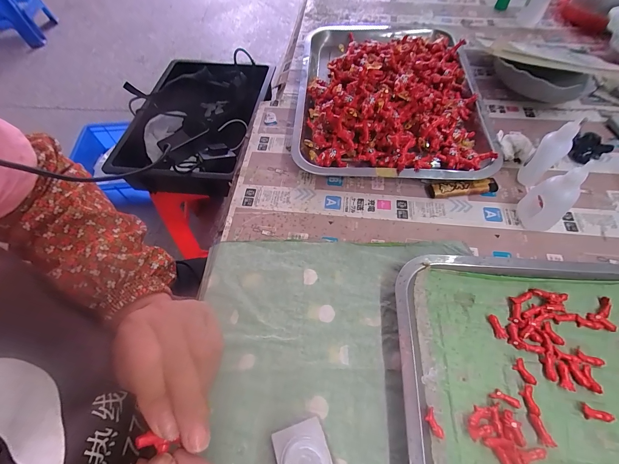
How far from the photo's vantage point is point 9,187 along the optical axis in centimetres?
26.9

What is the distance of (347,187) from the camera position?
37.9cm

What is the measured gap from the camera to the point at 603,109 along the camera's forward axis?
0.420 metres

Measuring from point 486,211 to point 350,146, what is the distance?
181 mm

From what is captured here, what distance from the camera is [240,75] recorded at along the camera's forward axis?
0.809 meters

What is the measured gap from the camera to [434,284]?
0.302 metres

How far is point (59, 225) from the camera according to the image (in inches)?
11.46

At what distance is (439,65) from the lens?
0.444 meters

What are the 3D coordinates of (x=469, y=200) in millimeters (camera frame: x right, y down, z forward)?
(195, -39, 361)

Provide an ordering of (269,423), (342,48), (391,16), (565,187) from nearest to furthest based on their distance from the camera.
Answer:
1. (269,423)
2. (565,187)
3. (342,48)
4. (391,16)

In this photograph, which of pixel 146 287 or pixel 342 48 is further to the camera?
pixel 342 48

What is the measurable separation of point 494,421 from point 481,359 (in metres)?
0.048

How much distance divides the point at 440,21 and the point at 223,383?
0.708 meters

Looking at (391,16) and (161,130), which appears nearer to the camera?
(391,16)

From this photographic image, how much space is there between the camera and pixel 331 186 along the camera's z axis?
0.380 meters

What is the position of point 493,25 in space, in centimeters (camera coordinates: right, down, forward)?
(34.5, -38.6, 55.4)

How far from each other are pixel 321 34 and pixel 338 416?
23.20 inches

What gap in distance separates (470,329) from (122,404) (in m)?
0.312

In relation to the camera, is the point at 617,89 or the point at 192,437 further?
the point at 617,89

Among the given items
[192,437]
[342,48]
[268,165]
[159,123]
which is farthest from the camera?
[159,123]

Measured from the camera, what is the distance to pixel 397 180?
376 millimetres

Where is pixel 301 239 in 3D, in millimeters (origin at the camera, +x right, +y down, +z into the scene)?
(-9, 9, 341)

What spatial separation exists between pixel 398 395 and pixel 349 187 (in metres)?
0.235
